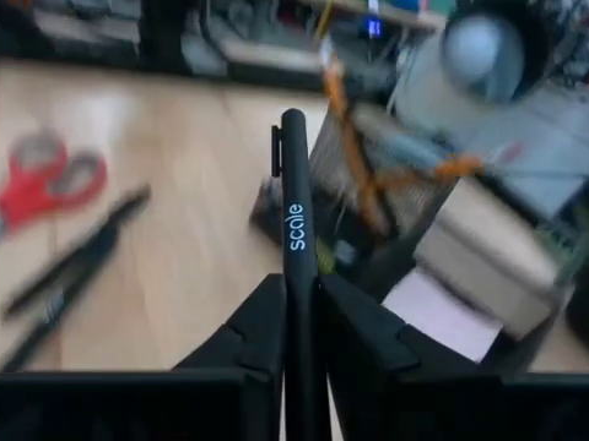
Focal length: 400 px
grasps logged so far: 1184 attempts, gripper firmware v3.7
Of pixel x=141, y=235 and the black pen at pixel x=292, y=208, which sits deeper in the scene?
pixel x=141, y=235

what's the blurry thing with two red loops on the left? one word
Scissors

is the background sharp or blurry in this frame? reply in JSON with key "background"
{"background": "blurry"}

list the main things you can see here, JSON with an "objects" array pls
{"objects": ["black pen with scale lettering", "red-handled scissors", "dark pens on the table", "desk organizer", "light wood tabletop", "black gripper fingers"]}

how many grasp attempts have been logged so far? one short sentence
1184 grasp attempts have been logged so far.

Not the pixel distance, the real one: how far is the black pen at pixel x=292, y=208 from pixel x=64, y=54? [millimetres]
435

